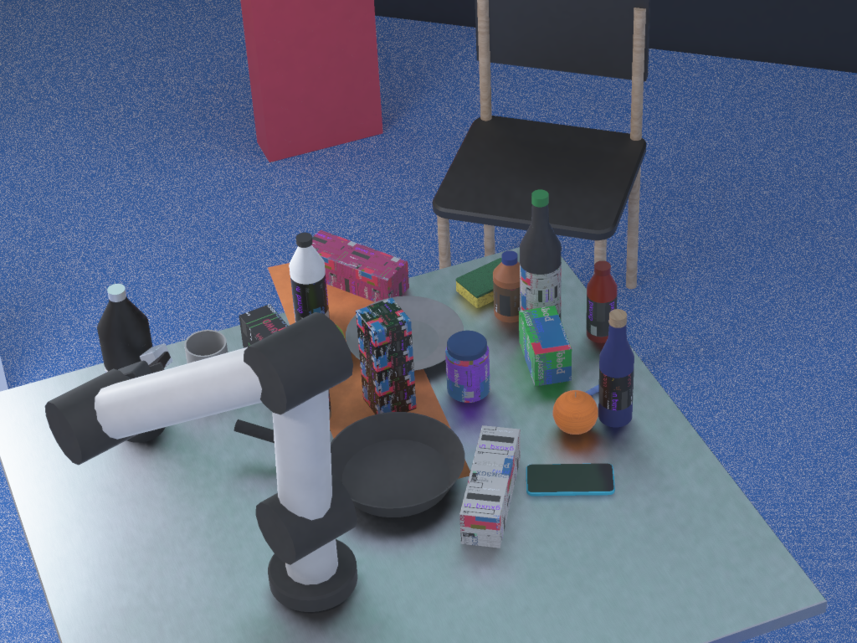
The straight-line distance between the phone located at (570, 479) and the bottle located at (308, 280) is 0.6m.
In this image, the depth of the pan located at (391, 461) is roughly 3.3m.
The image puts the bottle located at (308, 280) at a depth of 3.5m.
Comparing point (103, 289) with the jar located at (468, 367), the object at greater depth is point (103, 289).
